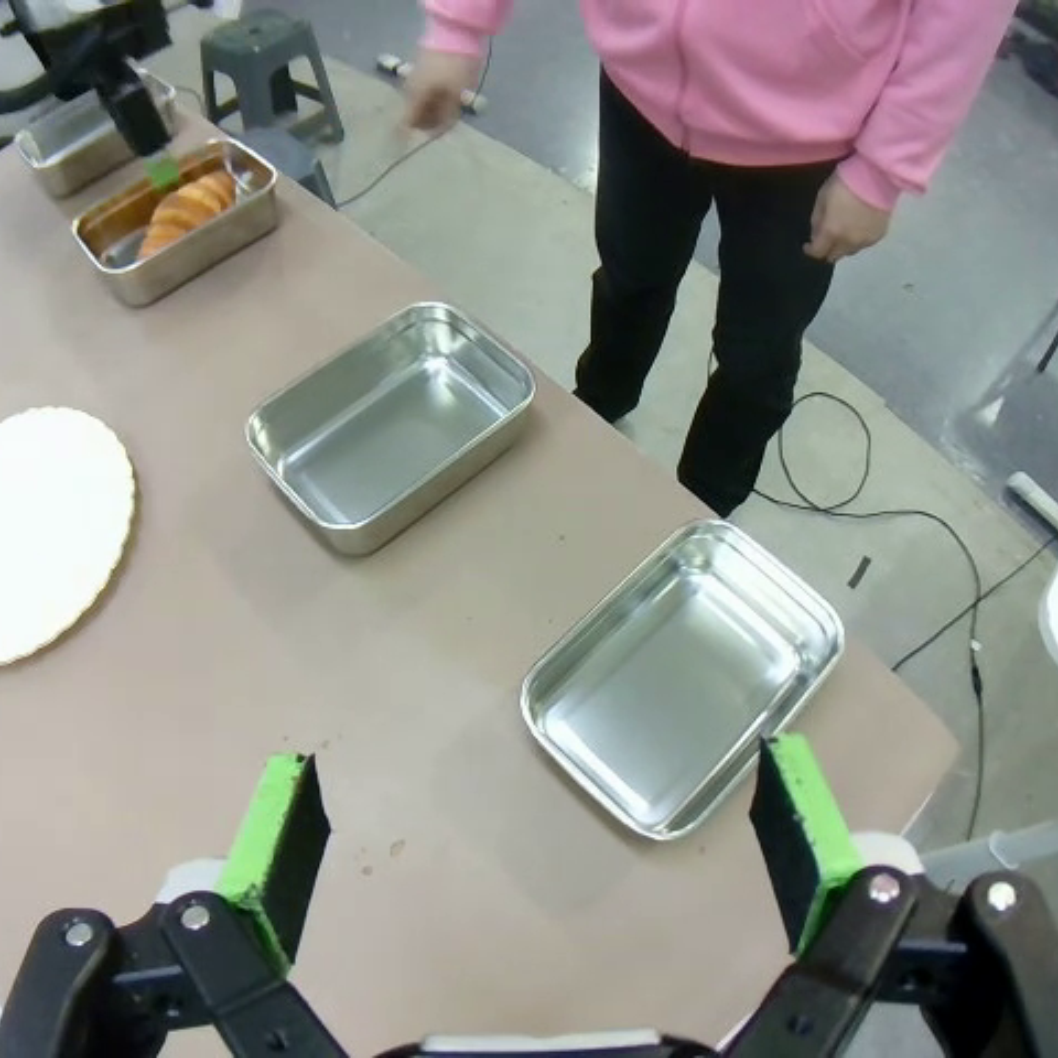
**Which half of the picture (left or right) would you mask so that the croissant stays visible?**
right

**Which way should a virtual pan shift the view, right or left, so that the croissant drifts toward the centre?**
left

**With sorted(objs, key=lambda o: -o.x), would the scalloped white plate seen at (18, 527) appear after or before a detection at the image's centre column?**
after

